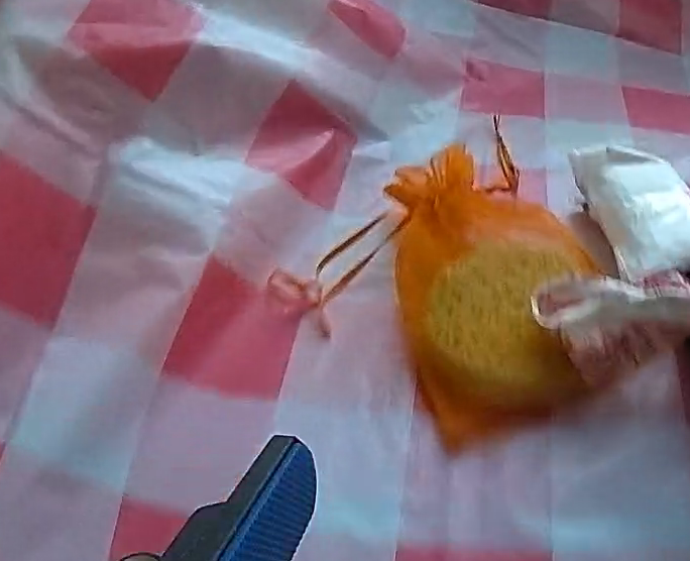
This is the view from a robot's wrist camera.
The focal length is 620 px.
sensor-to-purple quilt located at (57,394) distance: Not in view
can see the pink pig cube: Nope
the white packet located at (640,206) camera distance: 10.4 in
